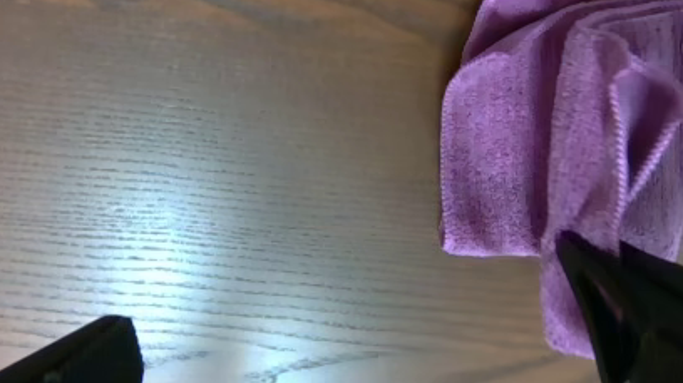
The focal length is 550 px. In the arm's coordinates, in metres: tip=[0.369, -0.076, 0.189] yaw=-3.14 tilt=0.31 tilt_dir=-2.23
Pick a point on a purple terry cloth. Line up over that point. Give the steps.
Purple terry cloth: at (570, 107)
Where the gripper would land: (307, 138)
Error right in the picture ≈ 0.108 m
Error up in the picture ≈ 0.024 m
Picture right, in the arm's axes = (cos(yaw), sin(yaw)) = (cos(-3.14), sin(-3.14)) = (-1.000, -0.002)
Picture up, in the arm's axes = (-sin(yaw), cos(yaw)) = (0.002, -1.000)
Move = error right × picture right + error up × picture up = 0.108 × (-1.000, -0.002) + 0.024 × (0.002, -1.000) = (-0.108, -0.024) m
Target = tip + move = (0.369, -0.076) + (-0.108, -0.024) = (0.261, -0.100) m
Distance to move = √((-0.108)² + (-0.024)²) = 0.111 m
Already lined up (within 0.02 m)? 0.111 ≥ 0.02, so no
